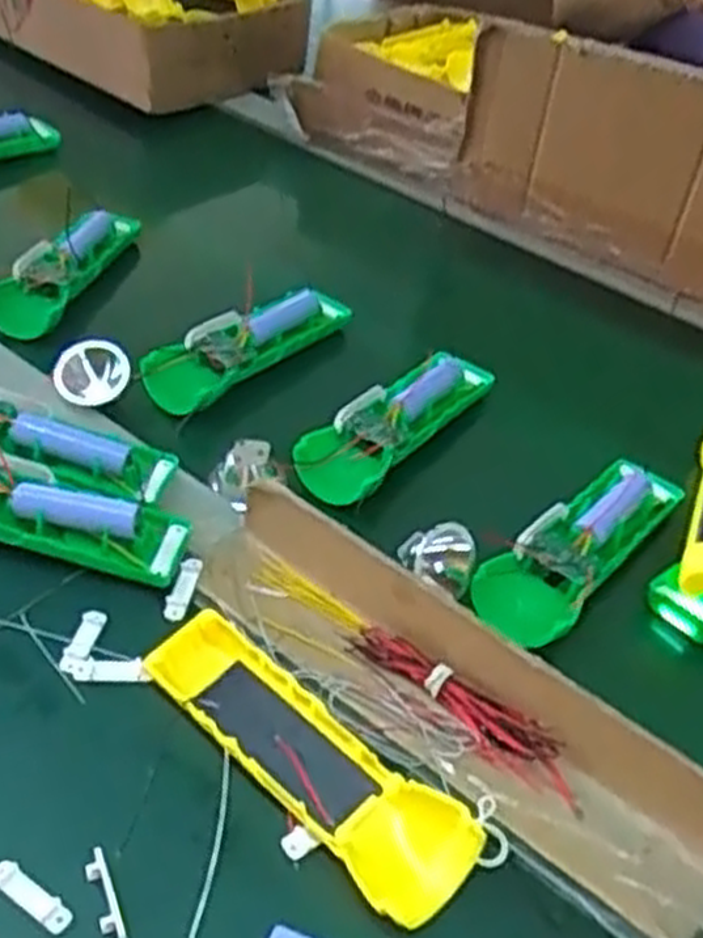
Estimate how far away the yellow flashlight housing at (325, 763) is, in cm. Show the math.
Edge pixels: (184, 623), (456, 894)
True size ≈ 16.5 cm
Size in the image = √((456 − 184)² + (894 − 623)²) = 384 px
Focal length ≈ 1030 px
Depth = focal length × true size / size in the image = 1030 × 16.5 / 384 = 44.3 cm
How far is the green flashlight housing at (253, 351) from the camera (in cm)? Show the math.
Edge pixels: (148, 396), (328, 296)
True size ≈ 13.5 cm
Size in the image = √((328 − 148)² + (396 − 296)²) = 206 px
Depth = focal length × true size / size in the image = 1030 × 13.5 / 206 = 67.5 cm
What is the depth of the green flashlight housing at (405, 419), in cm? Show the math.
Edge pixels: (307, 493), (471, 362)
True size ≈ 12.7 cm
Size in the image = √((471 − 307)² + (493 − 362)²) = 210 px
Depth = focal length × true size / size in the image = 1030 × 12.7 / 210 = 62.3 cm
